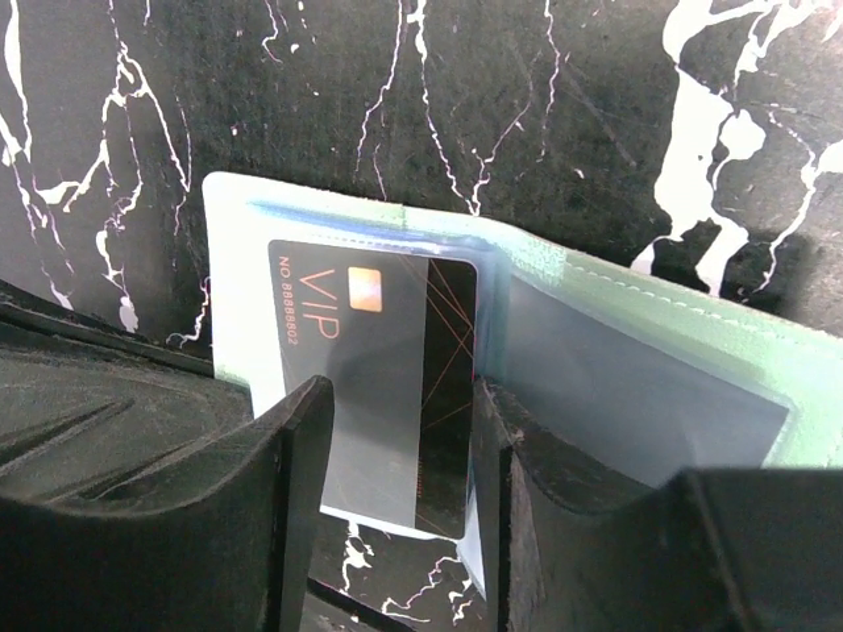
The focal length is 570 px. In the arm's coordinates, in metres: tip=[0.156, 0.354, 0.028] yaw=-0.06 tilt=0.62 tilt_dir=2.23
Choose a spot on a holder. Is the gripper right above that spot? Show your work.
Holder: at (711, 357)
Going straight down, the gripper lands at: (397, 389)
Error right in the image ≈ 0.071 m
Error up in the image ≈ 0.022 m
Image right, in the arm's axes = (cos(yaw), sin(yaw)) = (cos(-0.06), sin(-0.06)) = (0.998, -0.060)
Image up, in the arm's axes = (-sin(yaw), cos(yaw)) = (0.060, 0.998)
Move = error right × image right + error up × image up = 0.071 × (0.998, -0.060) + 0.022 × (0.060, 0.998) = (0.072, 0.018) m
Goal = tip + move = (0.156, 0.354) + (0.072, 0.018) = (0.228, 0.372) m
Length of the move = √(0.072² + 0.018²) = 0.074 m
Lined up (within 0.02 m)? 0.074 ≥ 0.02, so no
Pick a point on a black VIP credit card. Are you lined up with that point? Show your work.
Black VIP credit card: at (376, 342)
Going straight down, the gripper lands at: (397, 389)
Error right in the image ≈ -0.006 m
Error up in the image ≈ 0.013 m
Image right, in the arm's axes = (cos(yaw), sin(yaw)) = (cos(-0.06), sin(-0.06)) = (0.998, -0.060)
Image up, in the arm's axes = (-sin(yaw), cos(yaw)) = (0.060, 0.998)
Move = error right × image right + error up × image up = -0.006 × (0.998, -0.060) + 0.013 × (0.060, 0.998) = (-0.005, 0.013) m
Goal = tip + move = (0.156, 0.354) + (-0.005, 0.013) = (0.151, 0.367) m
Length of the move = √((-0.005)² + 0.013²) = 0.014 m
Lined up (within 0.02 m)? 0.014 < 0.02, so yes
